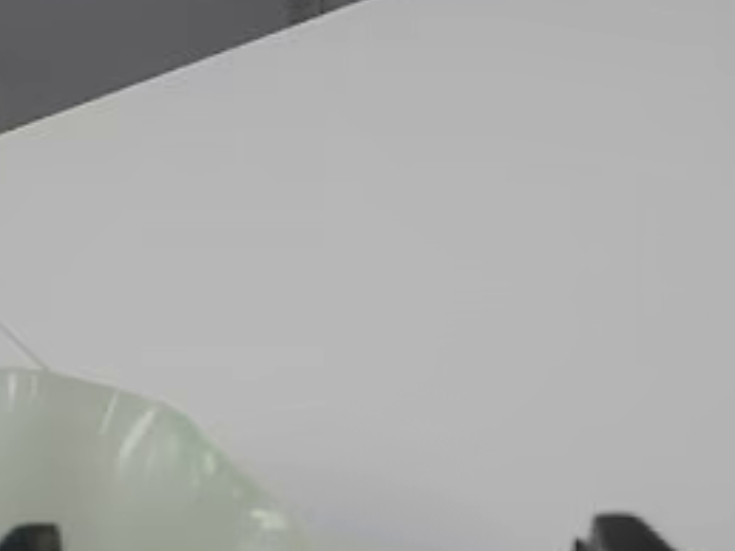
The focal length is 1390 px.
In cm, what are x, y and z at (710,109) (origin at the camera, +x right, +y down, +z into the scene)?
(16.0, -7.7, 65.4)

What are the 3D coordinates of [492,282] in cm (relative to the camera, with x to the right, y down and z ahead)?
(4.8, 0.3, 54.1)

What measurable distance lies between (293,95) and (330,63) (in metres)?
0.041

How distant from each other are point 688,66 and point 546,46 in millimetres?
81

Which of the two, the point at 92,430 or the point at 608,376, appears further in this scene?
the point at 608,376

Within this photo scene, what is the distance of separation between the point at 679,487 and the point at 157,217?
11.07 inches

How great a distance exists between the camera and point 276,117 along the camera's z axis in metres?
0.699

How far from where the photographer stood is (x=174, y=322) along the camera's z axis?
21.13 inches

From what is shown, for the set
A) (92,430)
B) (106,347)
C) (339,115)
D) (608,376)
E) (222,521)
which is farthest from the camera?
(339,115)

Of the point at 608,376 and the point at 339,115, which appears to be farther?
the point at 339,115

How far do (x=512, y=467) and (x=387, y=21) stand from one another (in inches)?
16.48

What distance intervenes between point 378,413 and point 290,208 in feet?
0.532

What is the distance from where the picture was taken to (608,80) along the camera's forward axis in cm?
69.5

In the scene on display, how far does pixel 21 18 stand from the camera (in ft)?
3.775

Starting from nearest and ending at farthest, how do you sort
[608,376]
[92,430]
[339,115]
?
[92,430], [608,376], [339,115]

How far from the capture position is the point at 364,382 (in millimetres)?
491

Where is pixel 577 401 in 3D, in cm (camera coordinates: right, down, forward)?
(7.0, 4.2, 46.9)

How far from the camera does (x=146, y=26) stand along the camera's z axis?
4.119ft

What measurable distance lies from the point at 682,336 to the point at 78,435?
0.719ft

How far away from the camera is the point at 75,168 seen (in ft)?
2.197

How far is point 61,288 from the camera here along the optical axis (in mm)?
569

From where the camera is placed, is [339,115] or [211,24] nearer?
[339,115]

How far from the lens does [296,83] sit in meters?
0.734
